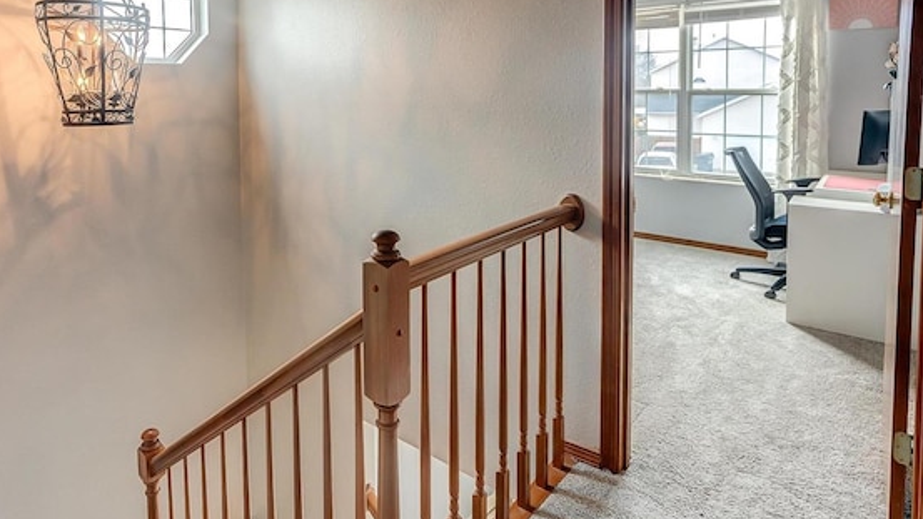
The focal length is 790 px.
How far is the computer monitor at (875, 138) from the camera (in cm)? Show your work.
Edge pixels: (877, 109), (871, 166)
True size ≈ 34.6 cm
Apparent size = √((877 - 871)² + (166 - 109)²) = 57 px
Depth = focal length · true size / apparent size = 790 · 34.6 / 57 = 479.5 cm
